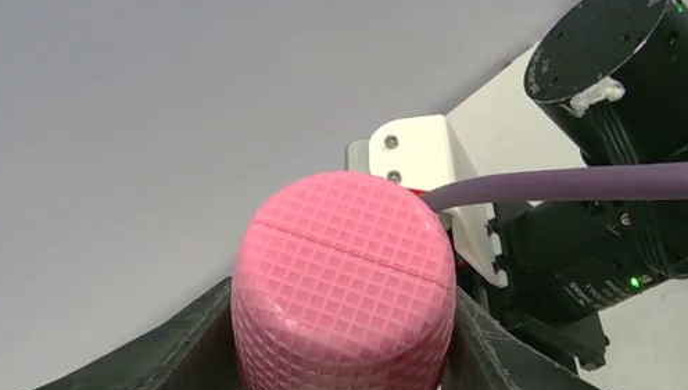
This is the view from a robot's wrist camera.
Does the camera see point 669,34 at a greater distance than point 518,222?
No
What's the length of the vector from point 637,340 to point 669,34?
Point 637,340 and point 669,34 are 16.4 in apart.
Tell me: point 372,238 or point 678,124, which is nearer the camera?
Comparing point 372,238 and point 678,124, the smaller distance from the camera belongs to point 372,238.
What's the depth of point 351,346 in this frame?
The camera's distance to point 351,346 comes out to 3.8 in.
